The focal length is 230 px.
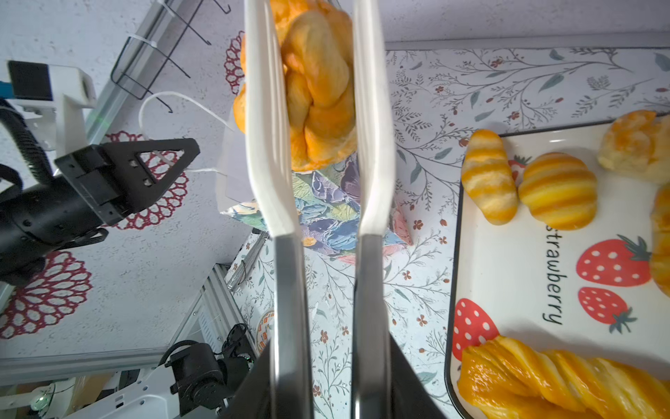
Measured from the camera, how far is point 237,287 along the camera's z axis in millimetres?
586

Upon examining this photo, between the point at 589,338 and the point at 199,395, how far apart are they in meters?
0.528

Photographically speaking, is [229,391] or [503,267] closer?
[503,267]

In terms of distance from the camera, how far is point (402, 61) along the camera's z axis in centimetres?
53.7

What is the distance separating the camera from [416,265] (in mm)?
371

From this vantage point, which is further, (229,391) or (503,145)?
(229,391)

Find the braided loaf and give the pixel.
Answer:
(543, 380)

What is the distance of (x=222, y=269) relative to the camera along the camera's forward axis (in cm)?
69.4

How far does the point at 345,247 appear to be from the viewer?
339 millimetres

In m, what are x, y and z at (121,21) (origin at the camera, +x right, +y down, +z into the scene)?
(-0.369, -0.298, 0.407)

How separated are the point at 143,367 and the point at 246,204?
0.760m

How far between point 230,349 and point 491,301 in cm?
51.3

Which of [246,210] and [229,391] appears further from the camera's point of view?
[229,391]

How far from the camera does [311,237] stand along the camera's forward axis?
1.007 feet

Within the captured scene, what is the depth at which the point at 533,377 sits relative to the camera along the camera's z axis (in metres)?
0.232

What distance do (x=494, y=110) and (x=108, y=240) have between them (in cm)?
80.8

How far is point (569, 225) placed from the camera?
26.7cm

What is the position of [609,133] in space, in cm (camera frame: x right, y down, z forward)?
(30.4, -7.2, 25.7)
